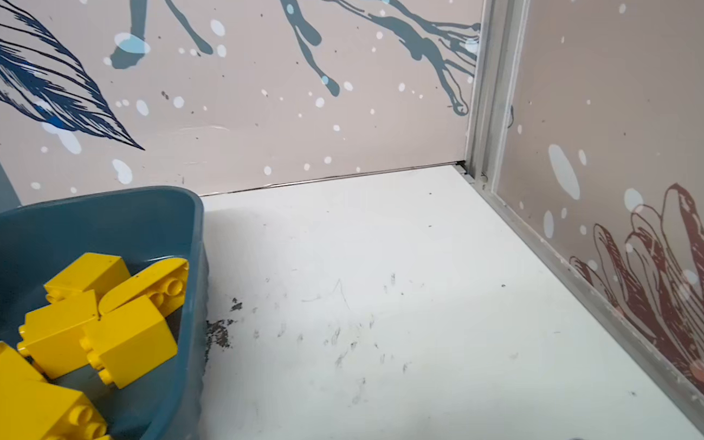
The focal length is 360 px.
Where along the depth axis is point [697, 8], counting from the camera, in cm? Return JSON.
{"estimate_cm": 22.9}

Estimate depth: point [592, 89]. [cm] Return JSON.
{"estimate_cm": 32.3}

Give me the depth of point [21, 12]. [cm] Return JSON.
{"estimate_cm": 38.8}

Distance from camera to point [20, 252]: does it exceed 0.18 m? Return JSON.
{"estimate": true}

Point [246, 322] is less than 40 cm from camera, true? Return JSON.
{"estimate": true}

